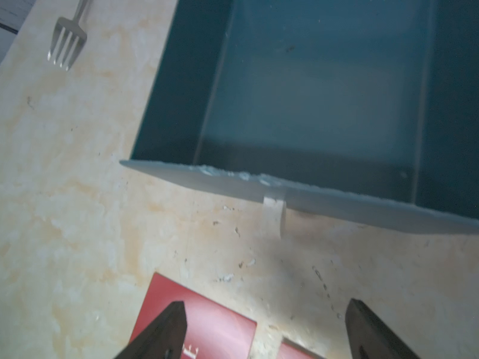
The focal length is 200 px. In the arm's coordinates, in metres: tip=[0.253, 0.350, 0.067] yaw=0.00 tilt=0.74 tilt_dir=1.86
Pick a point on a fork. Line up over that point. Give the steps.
Fork: at (66, 27)
Going straight down, the gripper lands at: (287, 283)
Gap right in the picture: about -0.271 m
Gap up in the picture: about 0.269 m
Picture right, in the arm's axes = (cos(yaw), sin(yaw)) = (cos(0.00), sin(0.00)) = (1.000, 0.000)
Picture up, in the arm's axes = (-sin(yaw), cos(yaw)) = (0.000, 1.000)
Move = gap right * picture right + gap up * picture up = -0.271 * (1.000, 0.000) + 0.269 * (0.000, 1.000) = (-0.271, 0.269) m
Target = tip + move = (0.253, 0.350) + (-0.271, 0.269) = (-0.018, 0.619) m
Distance to move = sqrt((-0.271)^2 + 0.269^2) = 0.382 m
Lined up before moving (within 0.02 m)? 0.382 >= 0.02, so no
